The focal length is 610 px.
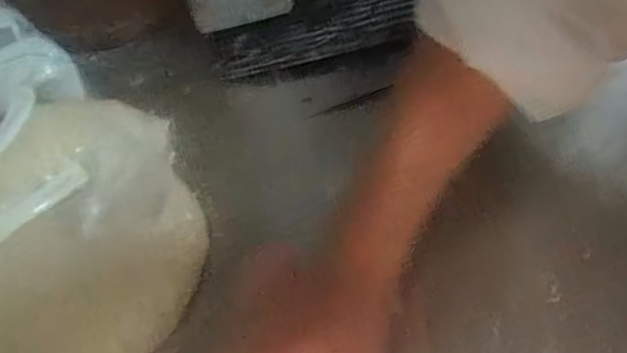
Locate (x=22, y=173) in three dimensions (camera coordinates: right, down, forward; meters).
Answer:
(-0.197, -0.003, 0.436)

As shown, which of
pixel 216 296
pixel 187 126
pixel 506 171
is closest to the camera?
pixel 216 296

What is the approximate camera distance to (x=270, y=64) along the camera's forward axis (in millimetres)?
517

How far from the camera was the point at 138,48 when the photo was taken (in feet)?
1.786

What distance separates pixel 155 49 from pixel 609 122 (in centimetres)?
38.1

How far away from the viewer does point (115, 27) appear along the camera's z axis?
0.539 meters

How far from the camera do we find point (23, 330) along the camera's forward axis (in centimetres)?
39.2

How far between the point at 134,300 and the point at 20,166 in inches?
5.03

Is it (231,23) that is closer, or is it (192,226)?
(192,226)

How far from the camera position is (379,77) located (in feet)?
1.591

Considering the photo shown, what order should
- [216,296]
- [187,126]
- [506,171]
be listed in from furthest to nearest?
1. [187,126]
2. [506,171]
3. [216,296]

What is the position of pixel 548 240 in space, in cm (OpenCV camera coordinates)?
(18.2, 4.9, 45.7)

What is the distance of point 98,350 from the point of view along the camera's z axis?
39.1 centimetres

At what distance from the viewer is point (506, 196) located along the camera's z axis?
1.506 ft

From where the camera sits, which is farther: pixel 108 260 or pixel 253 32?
pixel 253 32

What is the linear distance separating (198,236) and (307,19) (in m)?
0.213

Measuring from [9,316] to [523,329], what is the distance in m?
0.320

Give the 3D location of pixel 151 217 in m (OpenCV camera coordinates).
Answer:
(-0.107, 0.027, 0.421)

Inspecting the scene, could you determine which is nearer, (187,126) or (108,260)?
(108,260)

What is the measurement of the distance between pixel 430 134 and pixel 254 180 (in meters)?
0.186

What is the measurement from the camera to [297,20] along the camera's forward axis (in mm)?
519

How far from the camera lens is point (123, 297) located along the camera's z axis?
1.318 feet

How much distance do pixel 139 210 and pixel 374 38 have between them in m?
0.227
